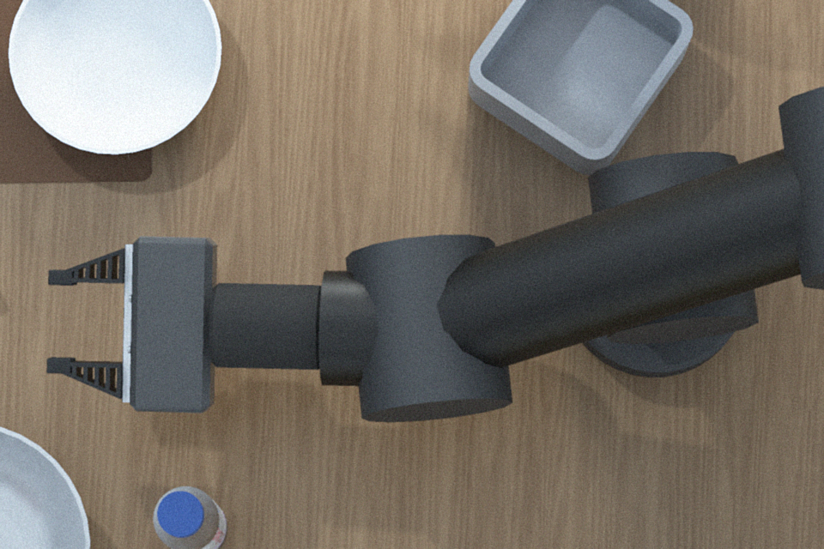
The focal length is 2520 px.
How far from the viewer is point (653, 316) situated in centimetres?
158.5

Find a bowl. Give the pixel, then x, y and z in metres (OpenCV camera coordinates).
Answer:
(114, 69), at (-0.217, -0.150, 1.838)

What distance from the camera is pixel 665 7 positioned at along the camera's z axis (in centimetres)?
179.6

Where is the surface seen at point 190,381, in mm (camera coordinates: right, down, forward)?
(-146, 71, 1669)

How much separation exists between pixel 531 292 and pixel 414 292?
0.273ft

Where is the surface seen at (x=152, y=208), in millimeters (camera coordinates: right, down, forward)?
(-188, -48, 1825)

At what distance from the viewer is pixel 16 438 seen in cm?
174.0

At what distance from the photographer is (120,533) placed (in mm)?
1784

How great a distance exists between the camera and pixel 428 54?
72.61 inches

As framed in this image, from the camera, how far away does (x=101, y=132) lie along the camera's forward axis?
1.821 meters

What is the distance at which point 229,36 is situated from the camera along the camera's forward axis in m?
1.847

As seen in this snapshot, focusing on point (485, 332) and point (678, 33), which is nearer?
point (485, 332)

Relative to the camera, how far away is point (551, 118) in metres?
1.832

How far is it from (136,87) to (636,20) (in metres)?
0.369

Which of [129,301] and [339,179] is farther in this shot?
[339,179]

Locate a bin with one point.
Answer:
[578,72]

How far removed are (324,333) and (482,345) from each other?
0.343 feet

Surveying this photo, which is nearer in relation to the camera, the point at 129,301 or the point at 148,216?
the point at 129,301

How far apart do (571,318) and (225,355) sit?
236 millimetres
